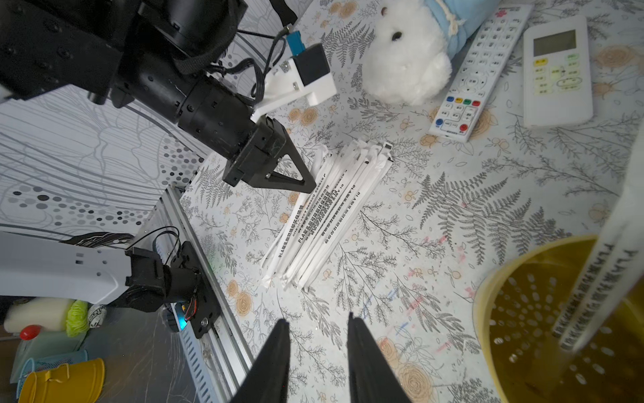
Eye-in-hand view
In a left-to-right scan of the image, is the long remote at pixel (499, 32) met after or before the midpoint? After
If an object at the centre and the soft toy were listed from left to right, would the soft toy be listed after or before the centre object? After
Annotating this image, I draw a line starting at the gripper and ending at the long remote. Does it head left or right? Right
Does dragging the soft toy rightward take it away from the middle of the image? Yes
